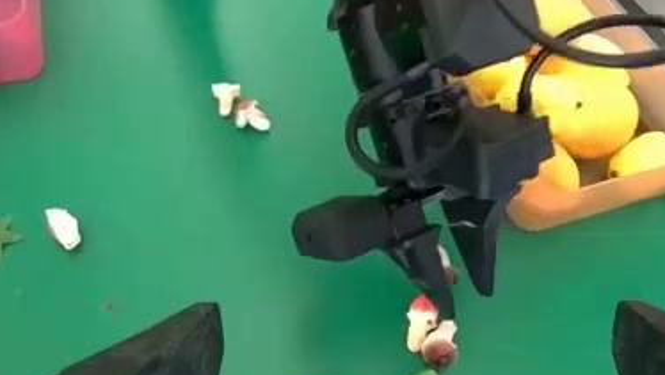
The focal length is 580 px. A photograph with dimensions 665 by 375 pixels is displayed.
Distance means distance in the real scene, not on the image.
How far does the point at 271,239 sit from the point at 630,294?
0.955 feet

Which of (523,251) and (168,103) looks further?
(168,103)

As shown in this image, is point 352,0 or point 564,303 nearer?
point 352,0

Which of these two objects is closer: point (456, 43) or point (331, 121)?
point (456, 43)

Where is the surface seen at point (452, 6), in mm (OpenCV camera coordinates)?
(56, -83, 272)

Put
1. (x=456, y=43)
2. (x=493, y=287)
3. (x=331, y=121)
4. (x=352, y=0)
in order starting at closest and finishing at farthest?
(x=456, y=43), (x=352, y=0), (x=493, y=287), (x=331, y=121)

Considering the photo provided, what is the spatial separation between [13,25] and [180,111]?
0.145 m

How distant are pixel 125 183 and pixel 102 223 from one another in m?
0.040

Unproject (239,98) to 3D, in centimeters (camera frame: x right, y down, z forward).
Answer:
(-8.5, -8.1, 55.0)

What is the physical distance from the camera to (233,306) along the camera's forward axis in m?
0.425

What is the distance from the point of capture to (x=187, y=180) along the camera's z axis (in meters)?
0.492

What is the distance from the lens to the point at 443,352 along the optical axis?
0.396m

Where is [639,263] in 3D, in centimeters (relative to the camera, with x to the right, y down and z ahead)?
(25.6, 6.3, 46.6)

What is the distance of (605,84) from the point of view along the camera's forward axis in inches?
19.00

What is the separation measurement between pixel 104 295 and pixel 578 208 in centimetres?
37.2

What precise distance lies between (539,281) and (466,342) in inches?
3.30

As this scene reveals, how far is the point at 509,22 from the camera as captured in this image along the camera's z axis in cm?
26.9

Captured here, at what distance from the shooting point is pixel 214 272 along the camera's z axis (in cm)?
44.2

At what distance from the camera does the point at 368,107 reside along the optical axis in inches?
13.81

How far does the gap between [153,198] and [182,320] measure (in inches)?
15.79

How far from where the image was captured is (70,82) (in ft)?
1.815

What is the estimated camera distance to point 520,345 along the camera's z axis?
0.416m

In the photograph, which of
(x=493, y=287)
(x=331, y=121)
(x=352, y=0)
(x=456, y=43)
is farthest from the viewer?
(x=331, y=121)
